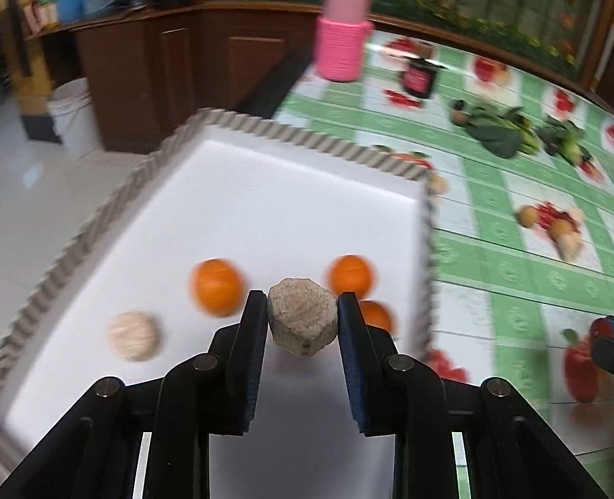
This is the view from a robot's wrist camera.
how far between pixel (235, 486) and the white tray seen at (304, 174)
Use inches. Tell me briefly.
Somewhere around 10.0 inches.
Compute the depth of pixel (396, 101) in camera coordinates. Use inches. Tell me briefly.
Looks like 17.8 inches.
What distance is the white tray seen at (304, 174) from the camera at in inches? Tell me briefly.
11.7 inches or so.
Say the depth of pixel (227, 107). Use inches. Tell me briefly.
Approximately 56.1 inches.
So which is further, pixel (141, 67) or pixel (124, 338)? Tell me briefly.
It's pixel (141, 67).
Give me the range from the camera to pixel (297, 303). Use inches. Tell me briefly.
Maybe 4.5 inches.
